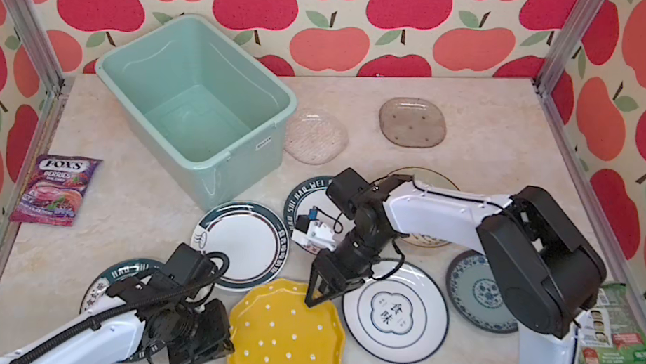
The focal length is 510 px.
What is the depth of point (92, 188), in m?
1.05
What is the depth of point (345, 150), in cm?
109.5
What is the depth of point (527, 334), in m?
0.57
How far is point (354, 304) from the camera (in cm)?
88.2
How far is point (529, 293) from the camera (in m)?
0.51
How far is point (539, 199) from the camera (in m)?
0.55
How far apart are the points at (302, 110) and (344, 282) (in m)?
0.46
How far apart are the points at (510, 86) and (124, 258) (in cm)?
95.2
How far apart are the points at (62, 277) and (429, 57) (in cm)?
92.5
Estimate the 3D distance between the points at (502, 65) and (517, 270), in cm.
85.2
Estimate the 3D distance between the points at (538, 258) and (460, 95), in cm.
74.6
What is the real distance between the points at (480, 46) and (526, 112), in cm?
18.4
